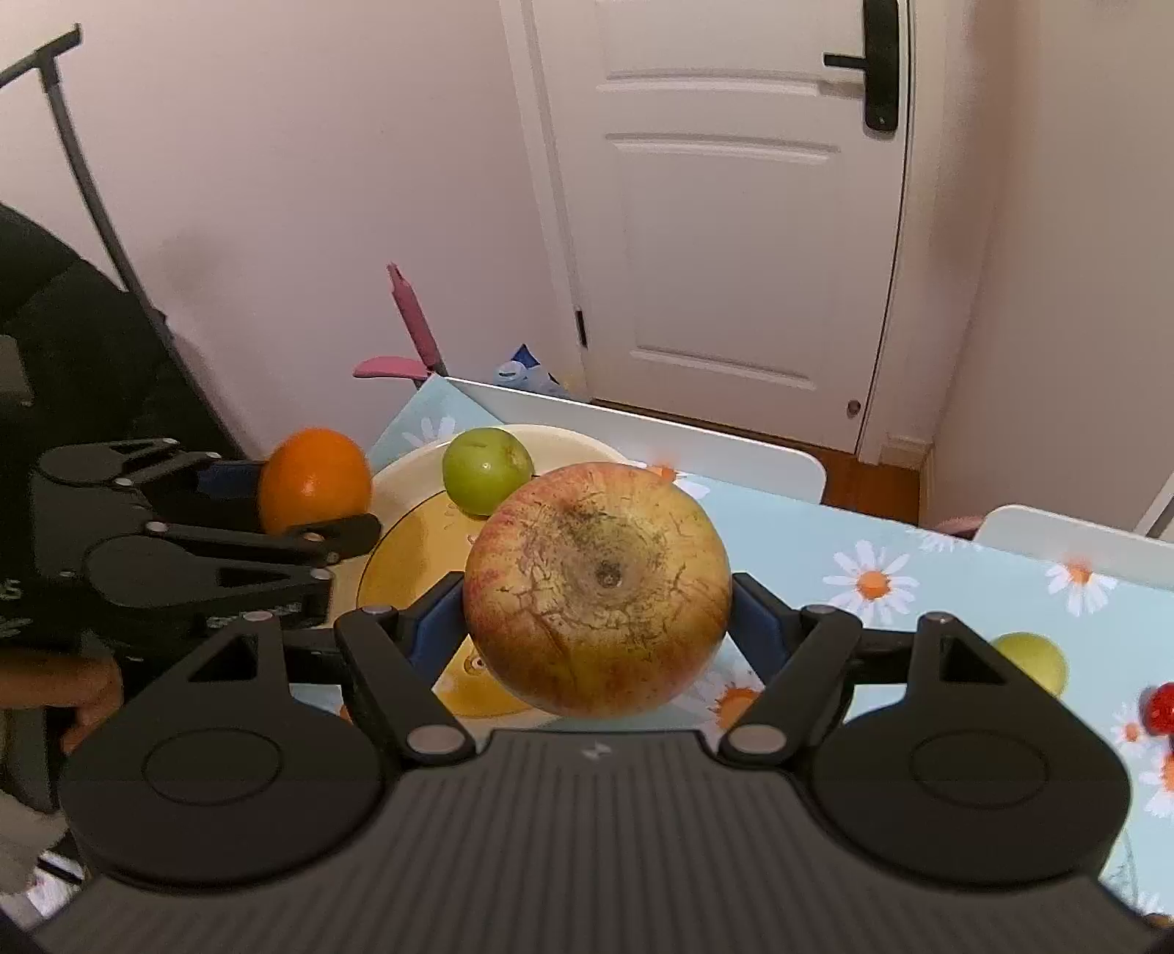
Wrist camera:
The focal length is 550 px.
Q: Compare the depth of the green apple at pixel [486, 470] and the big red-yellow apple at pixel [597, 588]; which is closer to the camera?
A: The big red-yellow apple
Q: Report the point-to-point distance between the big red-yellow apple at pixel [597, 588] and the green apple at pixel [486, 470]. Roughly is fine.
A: 201 mm
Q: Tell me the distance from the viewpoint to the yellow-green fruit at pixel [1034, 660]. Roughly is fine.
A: 170 mm
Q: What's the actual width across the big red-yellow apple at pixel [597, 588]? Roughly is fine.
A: 61 mm
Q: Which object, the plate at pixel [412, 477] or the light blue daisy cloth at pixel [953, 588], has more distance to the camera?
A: The plate
